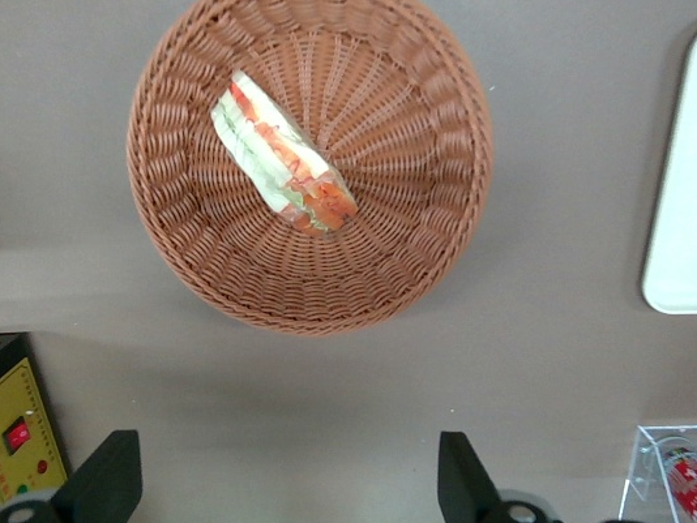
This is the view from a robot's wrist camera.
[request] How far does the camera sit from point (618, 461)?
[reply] Approx. 56.8 cm.
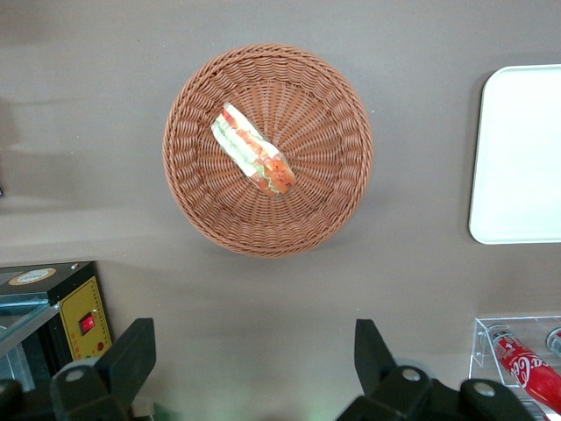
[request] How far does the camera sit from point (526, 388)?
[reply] Approx. 48.8 cm.
